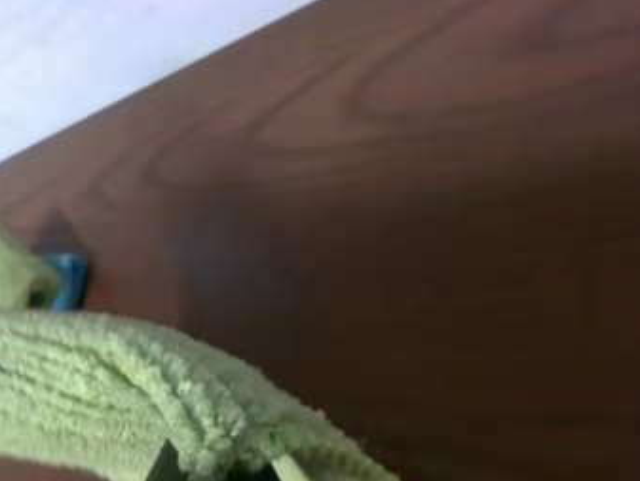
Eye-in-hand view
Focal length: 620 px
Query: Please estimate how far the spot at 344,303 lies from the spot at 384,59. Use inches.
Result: 6.3 in
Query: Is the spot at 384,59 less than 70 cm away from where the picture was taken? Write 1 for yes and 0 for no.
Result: 1
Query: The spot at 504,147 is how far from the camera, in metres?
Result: 0.330 m
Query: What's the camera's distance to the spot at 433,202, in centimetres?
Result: 34.2 cm
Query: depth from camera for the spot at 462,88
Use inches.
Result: 14.1 in
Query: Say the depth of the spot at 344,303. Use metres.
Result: 0.350 m
